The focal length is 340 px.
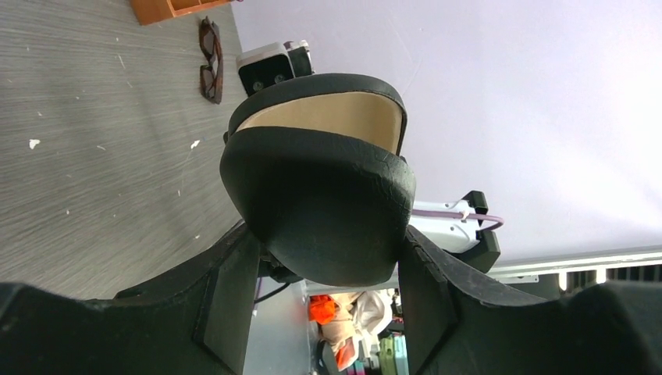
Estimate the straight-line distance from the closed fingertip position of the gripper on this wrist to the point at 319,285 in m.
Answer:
0.779

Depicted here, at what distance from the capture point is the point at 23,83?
0.908ft

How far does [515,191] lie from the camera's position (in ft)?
2.511

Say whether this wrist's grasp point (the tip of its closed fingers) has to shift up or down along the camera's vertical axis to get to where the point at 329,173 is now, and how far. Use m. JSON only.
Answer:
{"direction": "up", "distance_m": 0.022}

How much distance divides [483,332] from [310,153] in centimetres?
6.1

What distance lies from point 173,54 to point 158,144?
5.96 inches

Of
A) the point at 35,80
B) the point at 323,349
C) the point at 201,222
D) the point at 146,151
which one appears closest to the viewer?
the point at 35,80

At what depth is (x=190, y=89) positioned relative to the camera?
0.513m

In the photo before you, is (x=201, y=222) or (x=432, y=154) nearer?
(x=201, y=222)

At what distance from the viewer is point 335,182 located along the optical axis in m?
0.101

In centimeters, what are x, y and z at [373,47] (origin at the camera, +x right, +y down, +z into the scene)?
(9.0, -30.1, 71.2)

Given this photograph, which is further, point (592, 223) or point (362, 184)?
point (592, 223)

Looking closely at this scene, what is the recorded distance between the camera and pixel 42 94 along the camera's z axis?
11.40 inches

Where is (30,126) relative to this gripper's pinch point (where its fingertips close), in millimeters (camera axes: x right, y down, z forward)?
(-247, -70, 127)

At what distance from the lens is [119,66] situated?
0.379 metres

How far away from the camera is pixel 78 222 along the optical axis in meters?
0.305

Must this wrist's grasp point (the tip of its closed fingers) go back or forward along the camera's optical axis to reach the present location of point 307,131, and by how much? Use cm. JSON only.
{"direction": "back", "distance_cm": 5.1}

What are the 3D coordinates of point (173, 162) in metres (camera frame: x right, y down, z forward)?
(-0.210, -0.036, 0.448)

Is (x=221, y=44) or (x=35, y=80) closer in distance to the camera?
(x=35, y=80)

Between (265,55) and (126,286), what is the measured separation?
0.899 feet

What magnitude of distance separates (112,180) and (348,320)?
2.542 feet

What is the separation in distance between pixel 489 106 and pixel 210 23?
0.575 meters

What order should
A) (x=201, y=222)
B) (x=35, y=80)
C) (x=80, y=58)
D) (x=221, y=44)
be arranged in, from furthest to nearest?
(x=221, y=44) → (x=201, y=222) → (x=80, y=58) → (x=35, y=80)

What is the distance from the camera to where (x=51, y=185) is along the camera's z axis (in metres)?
0.286

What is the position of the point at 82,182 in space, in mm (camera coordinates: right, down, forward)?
(-234, -7, 314)

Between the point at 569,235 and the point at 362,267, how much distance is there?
0.846 meters

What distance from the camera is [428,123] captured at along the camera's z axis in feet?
2.447
